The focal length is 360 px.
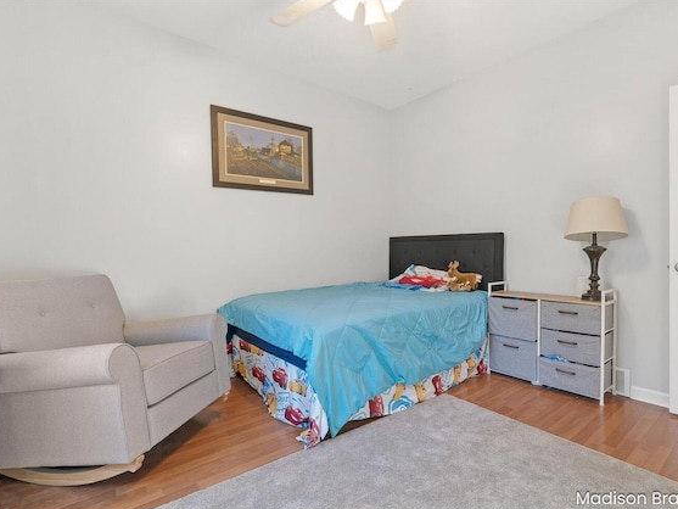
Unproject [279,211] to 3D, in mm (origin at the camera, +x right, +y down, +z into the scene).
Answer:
(-559, -409, 3451)

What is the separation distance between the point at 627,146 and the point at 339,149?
8.20 feet

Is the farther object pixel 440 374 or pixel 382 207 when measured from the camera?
pixel 382 207

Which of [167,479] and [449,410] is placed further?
[449,410]

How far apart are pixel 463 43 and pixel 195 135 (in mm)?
2279

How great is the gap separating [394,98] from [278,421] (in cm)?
339

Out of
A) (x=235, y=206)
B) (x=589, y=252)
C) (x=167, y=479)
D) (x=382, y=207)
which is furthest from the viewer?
(x=382, y=207)

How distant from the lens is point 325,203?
12.4 feet

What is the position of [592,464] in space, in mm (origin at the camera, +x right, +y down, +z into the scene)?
(1204, 998, 1650)

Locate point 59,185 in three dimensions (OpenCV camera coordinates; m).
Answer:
(-1.82, -0.45, 2.44)

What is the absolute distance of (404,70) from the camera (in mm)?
3312

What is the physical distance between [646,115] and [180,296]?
11.8 feet

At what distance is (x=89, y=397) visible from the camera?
159 centimetres

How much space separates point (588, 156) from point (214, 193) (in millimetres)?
2962

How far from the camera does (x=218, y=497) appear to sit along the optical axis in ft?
5.11

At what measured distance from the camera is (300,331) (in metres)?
2.08

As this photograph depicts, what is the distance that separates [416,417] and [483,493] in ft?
2.43

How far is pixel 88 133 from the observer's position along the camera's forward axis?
8.30ft

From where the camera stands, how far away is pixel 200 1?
8.10ft

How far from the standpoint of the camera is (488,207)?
332 cm

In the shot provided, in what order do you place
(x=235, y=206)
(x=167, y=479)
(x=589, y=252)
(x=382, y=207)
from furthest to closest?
(x=382, y=207), (x=235, y=206), (x=589, y=252), (x=167, y=479)

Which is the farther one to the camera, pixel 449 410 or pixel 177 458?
pixel 449 410

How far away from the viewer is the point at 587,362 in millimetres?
2370
